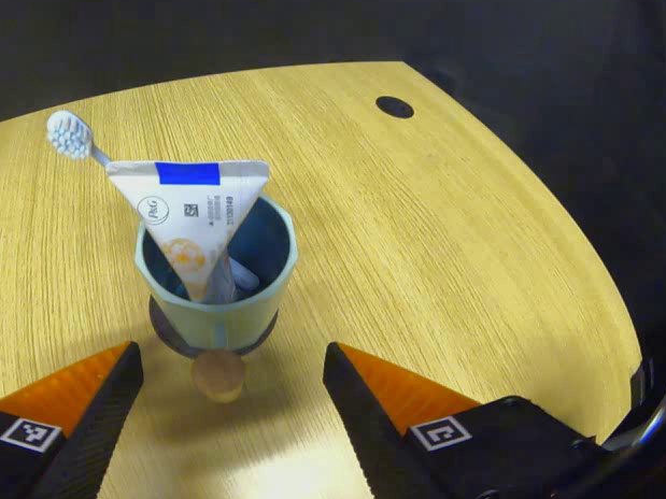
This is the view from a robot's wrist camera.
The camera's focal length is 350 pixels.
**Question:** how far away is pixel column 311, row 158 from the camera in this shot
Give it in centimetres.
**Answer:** Depth: 36.7 cm.

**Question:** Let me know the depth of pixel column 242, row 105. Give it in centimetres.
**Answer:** Maybe 39.3 cm.

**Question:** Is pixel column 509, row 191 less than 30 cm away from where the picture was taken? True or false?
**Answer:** false

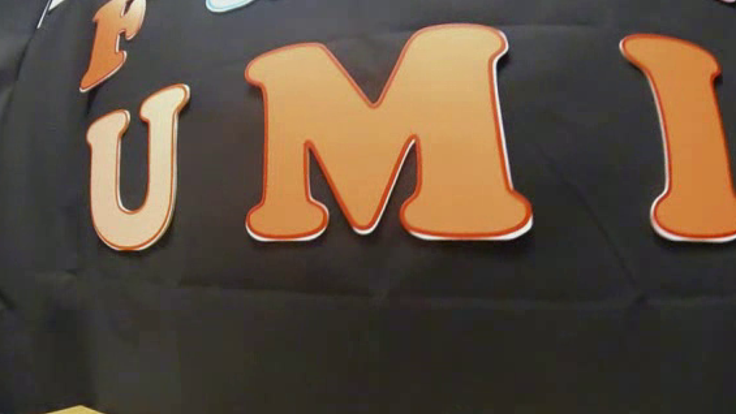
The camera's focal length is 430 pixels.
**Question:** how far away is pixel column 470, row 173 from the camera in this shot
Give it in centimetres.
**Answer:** Depth: 45.3 cm.

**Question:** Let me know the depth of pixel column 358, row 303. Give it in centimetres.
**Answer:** Maybe 48.8 cm.

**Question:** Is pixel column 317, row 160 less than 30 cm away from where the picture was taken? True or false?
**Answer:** false

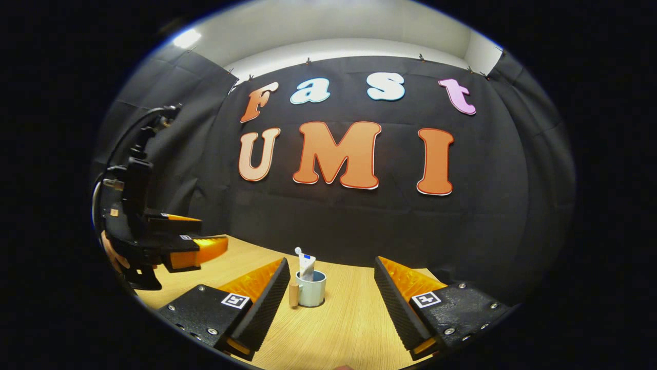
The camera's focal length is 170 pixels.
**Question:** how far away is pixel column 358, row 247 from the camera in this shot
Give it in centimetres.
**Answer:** Depth: 62.0 cm.

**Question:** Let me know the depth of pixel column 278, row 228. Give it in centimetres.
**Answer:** Maybe 72.3 cm.

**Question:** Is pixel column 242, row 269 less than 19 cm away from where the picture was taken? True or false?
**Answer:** false

